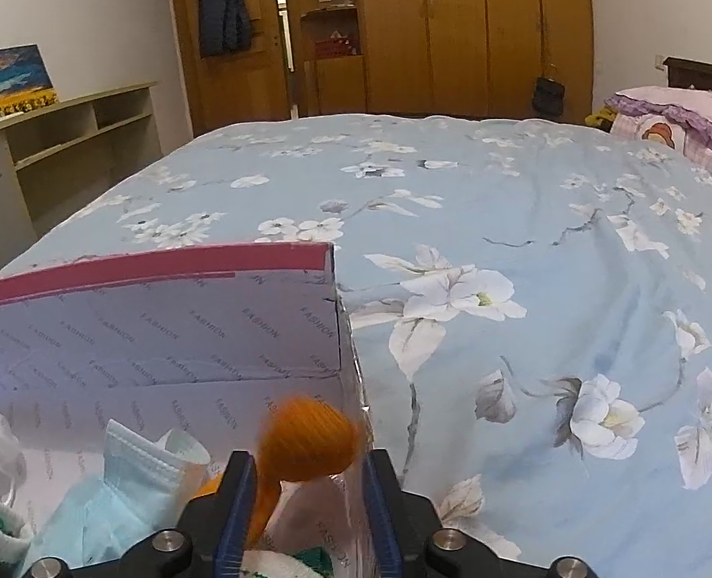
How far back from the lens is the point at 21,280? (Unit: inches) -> 6.4 inches
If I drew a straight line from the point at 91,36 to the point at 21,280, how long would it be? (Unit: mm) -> 2486 millimetres
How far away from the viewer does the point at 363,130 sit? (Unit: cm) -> 96.9 centimetres
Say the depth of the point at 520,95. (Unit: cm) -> 249.4 centimetres
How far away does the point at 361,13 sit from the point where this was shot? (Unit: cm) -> 228.8 centimetres
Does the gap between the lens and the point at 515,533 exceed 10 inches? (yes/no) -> No
